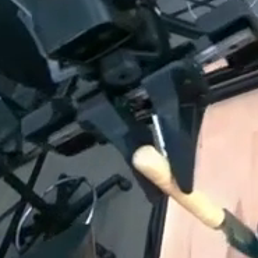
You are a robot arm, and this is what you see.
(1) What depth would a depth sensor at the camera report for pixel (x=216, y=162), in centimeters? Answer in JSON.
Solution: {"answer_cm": 71.6}
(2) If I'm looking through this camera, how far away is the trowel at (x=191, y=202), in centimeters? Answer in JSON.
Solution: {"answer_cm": 30.0}
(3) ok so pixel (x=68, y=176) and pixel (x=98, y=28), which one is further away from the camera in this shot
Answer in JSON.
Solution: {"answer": "pixel (x=68, y=176)"}
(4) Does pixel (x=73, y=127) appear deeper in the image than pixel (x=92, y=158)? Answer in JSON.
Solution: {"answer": false}
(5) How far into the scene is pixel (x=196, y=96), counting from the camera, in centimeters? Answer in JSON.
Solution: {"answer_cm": 30.3}
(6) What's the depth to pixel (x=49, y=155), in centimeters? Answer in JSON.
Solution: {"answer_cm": 285.0}
